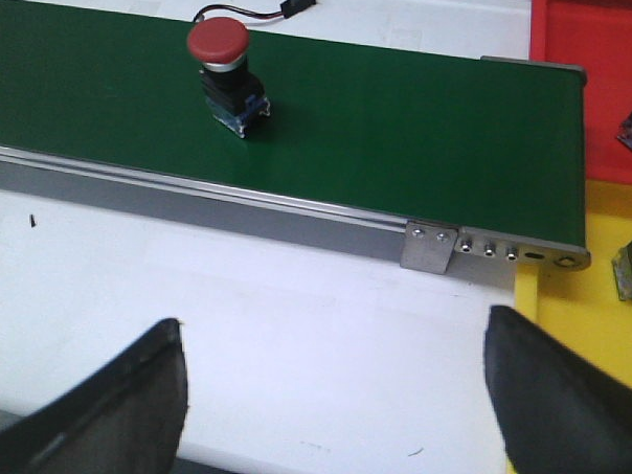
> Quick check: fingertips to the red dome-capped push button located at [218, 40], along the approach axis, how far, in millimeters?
230 mm
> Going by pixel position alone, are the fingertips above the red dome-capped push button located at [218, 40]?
No
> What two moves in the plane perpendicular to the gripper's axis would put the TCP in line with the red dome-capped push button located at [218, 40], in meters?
Left 0.072 m and up 0.058 m
